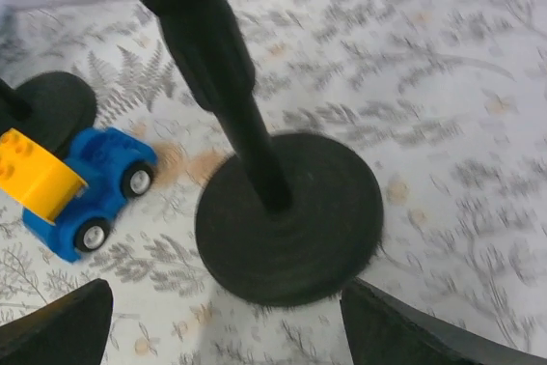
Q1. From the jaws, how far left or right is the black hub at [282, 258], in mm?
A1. I'd say 30 millimetres to the right.

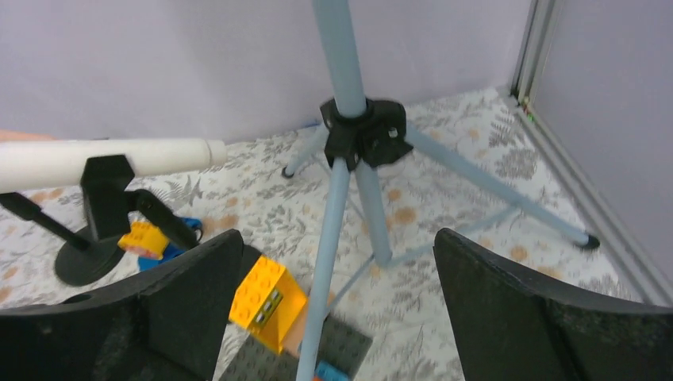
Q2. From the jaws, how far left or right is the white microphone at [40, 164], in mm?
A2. I'd say 204 millimetres to the left.

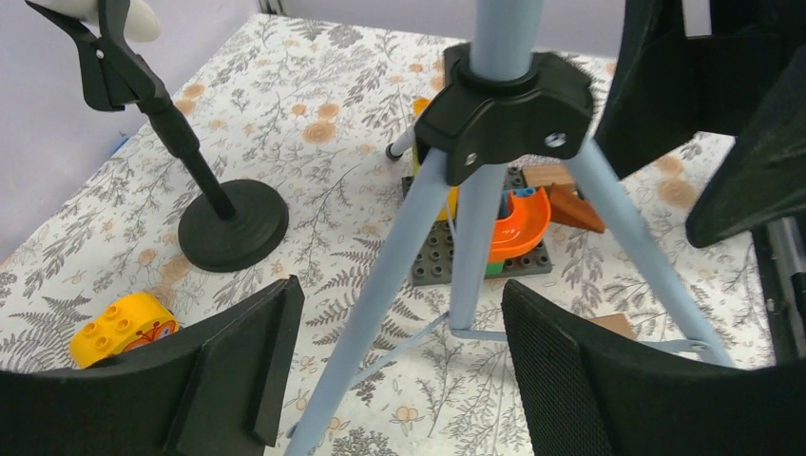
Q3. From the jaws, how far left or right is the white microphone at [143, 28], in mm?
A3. I'd say 192 millimetres to the left.

